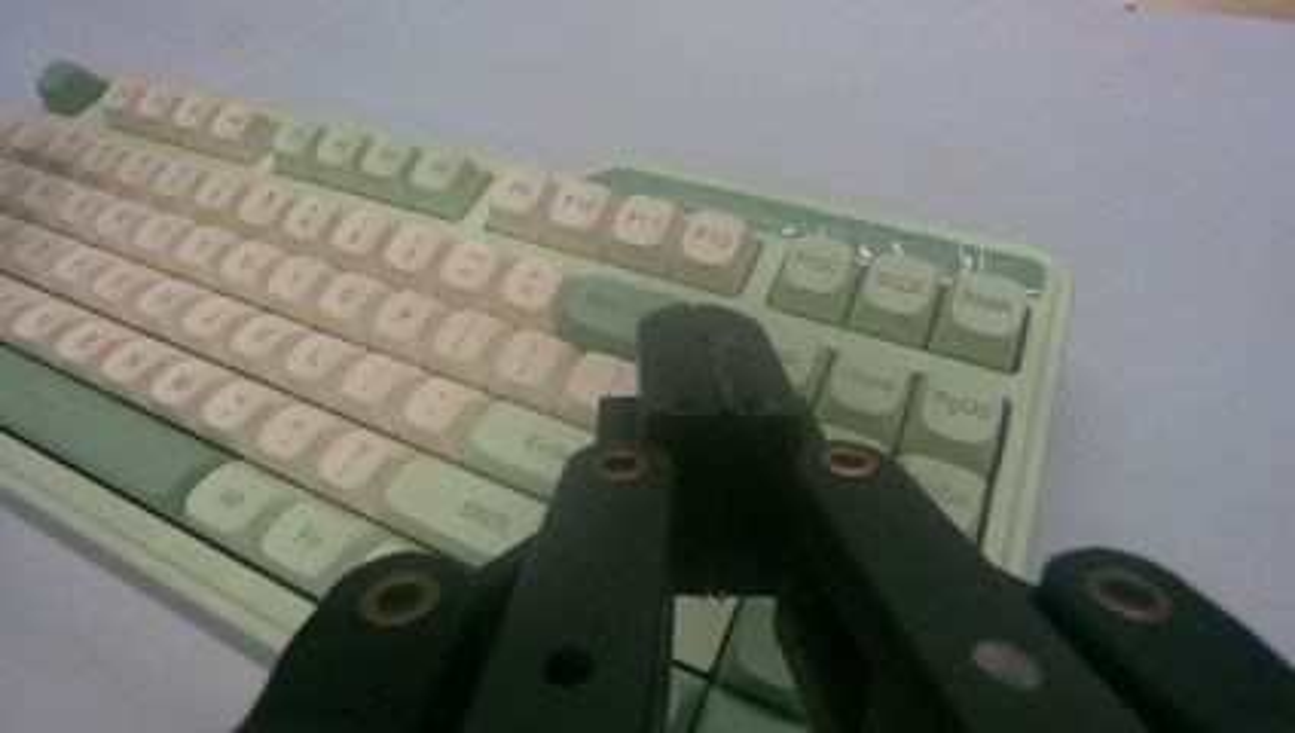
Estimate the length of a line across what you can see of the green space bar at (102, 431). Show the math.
Real size ≈ 1.8 cm
Opposite edges: (82, 472), (118, 401)
Size in the image = √((118 - 82)² + (472 - 401)²) = 80 px
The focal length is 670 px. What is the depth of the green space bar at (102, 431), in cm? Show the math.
Depth = focal length × real size / size in the image = 670 × 1.8 / 80 = 15.1 cm
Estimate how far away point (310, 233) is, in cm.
18.7
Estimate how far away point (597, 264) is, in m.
0.175
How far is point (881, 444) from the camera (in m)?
0.137
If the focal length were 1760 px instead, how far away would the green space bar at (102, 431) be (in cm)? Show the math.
Depth = focal length × real size / size in the image = 1760 × 1.8 / 80 = 39.6 cm
